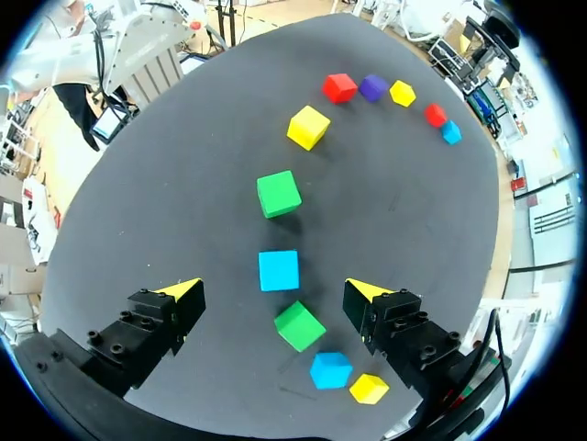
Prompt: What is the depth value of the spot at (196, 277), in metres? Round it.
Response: 0.16 m

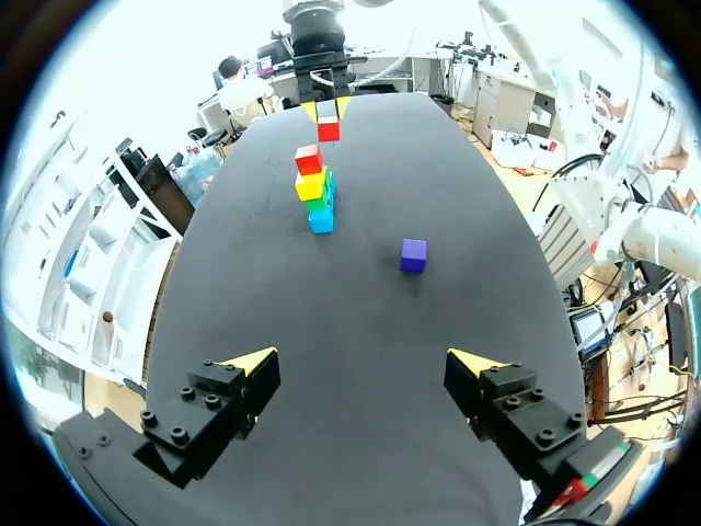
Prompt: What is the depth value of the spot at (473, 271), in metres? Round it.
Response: 0.29 m

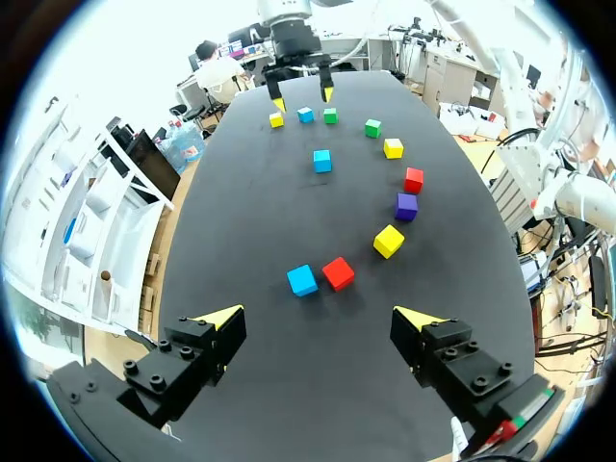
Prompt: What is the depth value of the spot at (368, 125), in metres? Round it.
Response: 0.39 m

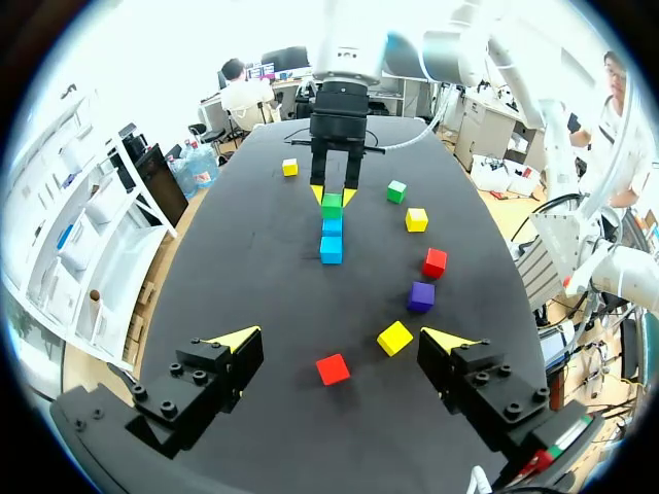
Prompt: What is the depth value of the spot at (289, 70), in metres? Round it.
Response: 1.86 m

